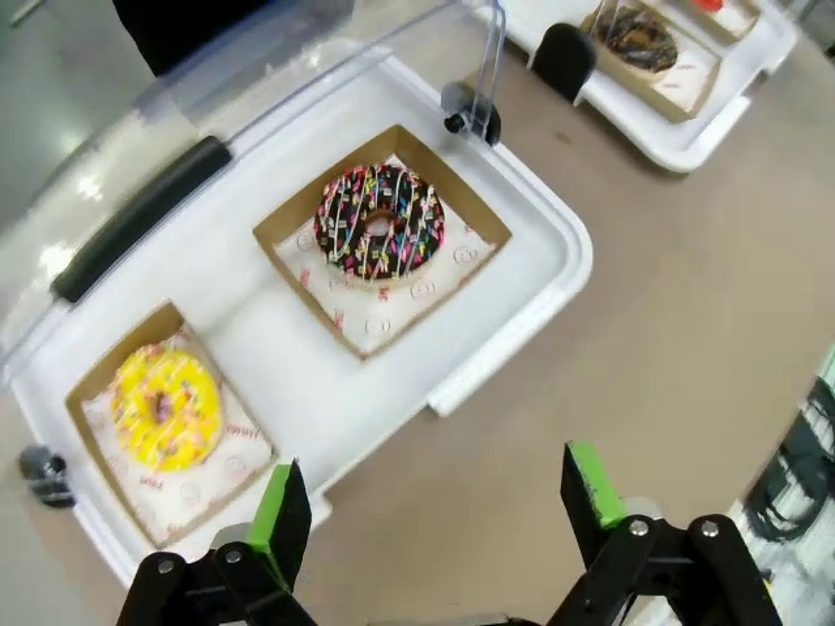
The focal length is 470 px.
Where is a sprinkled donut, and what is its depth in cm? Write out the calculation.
Position in the image: (381, 192)
Edge pixels: (315, 223), (444, 223)
Size in pixels = 444 − 315 = 129 px
Actual size ≈ 9.0 cm
Distance from the camera = focal length × actual size ÷ size in pixels = 470 × 9.0 ÷ 129 = 32.8 cm
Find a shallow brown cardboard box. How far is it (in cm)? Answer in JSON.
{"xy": [395, 140], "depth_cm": 35.2}
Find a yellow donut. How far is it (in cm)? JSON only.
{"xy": [166, 401], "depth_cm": 29.8}
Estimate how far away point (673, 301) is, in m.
0.363
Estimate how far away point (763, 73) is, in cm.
42.7
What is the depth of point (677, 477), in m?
0.336
